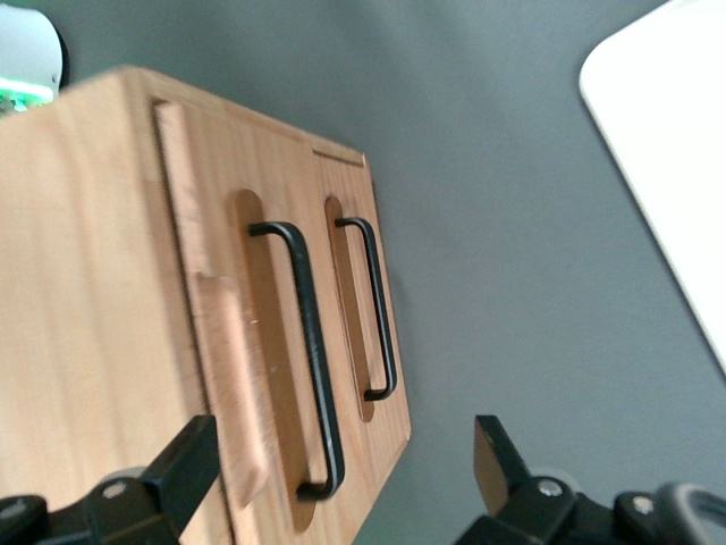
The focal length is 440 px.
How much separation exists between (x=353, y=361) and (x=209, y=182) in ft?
0.662

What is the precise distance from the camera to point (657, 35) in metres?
0.397

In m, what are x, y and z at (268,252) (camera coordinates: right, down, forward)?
(-0.061, -0.012, 0.268)

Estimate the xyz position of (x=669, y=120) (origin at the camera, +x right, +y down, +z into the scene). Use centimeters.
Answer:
(28.0, -14.1, 40.2)

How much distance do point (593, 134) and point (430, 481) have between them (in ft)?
1.420

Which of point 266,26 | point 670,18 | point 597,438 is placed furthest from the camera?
point 266,26

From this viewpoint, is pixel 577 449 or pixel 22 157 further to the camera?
pixel 577 449

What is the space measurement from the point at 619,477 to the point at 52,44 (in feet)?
2.978

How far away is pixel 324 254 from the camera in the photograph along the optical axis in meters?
0.350

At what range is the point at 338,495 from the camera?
0.306 metres

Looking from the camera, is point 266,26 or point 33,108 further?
point 266,26

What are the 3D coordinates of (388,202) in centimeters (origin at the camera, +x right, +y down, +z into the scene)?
(2.3, -8.2, 50.9)

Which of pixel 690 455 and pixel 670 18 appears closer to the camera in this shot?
pixel 670 18

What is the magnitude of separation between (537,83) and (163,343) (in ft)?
1.378

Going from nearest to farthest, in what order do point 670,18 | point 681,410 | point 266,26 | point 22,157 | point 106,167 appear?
1. point 106,167
2. point 22,157
3. point 670,18
4. point 681,410
5. point 266,26

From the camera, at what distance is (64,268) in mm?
219

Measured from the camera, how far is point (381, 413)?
42.4 cm

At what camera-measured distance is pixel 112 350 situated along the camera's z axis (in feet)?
0.692

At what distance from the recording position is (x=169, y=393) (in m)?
0.200

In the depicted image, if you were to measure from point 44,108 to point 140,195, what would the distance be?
78 millimetres

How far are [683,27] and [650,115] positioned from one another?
0.251 feet

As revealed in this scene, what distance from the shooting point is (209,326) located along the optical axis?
215 mm

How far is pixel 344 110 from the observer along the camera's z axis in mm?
513
